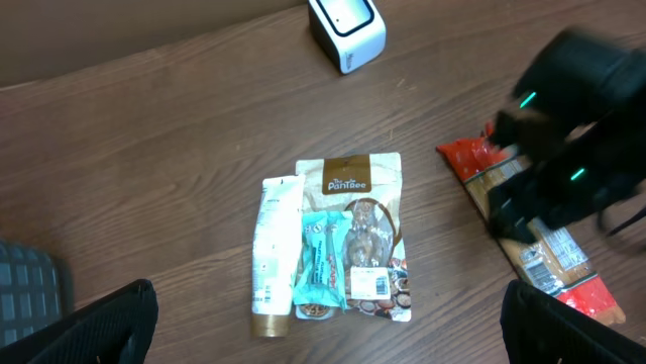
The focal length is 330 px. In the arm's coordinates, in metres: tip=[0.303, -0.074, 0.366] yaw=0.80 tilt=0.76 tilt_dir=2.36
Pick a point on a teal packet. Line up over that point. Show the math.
Teal packet: at (319, 289)
Spot straight below the gripper: (318, 289)
Offset right in the picture: about 0.000 m
Offset up in the picture: about 0.000 m
Picture right, in the arm's axes = (cos(yaw), sin(yaw)) = (cos(0.80), sin(0.80)) = (0.697, 0.717)
Picture up, in the arm's axes = (-sin(yaw), cos(yaw)) = (-0.717, 0.697)
Move = offset right * picture right + offset up * picture up = 0.000 * (0.697, 0.717) + 0.000 * (-0.717, 0.697) = (0.000, 0.000) m
Goal = tip + move = (0.303, -0.074) + (0.000, 0.000) = (0.303, -0.074) m
Distance to move = sqrt(0.000^2 + 0.000^2) = 0.000 m
Lined up already (within 0.02 m)? 0.000 < 0.02, so yes
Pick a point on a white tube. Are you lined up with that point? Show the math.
White tube: at (277, 237)
Spot straight below the gripper: (318, 289)
Offset right in the picture: about -0.058 m
Offset up in the picture: about 0.068 m
Picture right, in the arm's axes = (cos(yaw), sin(yaw)) = (cos(0.80), sin(0.80)) = (0.697, 0.717)
Picture up, in the arm's axes = (-sin(yaw), cos(yaw)) = (-0.717, 0.697)
Move = offset right * picture right + offset up * picture up = -0.058 * (0.697, 0.717) + 0.068 * (-0.717, 0.697) = (-0.089, 0.006) m
Goal = tip + move = (0.303, -0.074) + (-0.089, 0.006) = (0.214, -0.068) m
Distance to move = sqrt((-0.089)^2 + 0.006^2) = 0.089 m
Lined up (within 0.02 m)? 0.089 >= 0.02, so no
